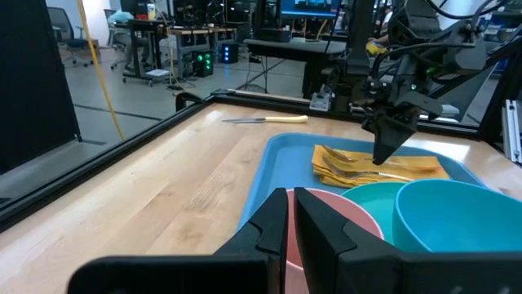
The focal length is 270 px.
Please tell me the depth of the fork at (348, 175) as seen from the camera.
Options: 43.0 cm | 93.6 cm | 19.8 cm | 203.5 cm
43.0 cm

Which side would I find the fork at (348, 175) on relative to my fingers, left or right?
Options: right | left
right

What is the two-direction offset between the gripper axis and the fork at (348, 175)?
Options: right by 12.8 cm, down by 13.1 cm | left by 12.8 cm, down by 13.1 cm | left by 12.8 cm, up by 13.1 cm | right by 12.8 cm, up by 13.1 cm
right by 12.8 cm, down by 13.1 cm

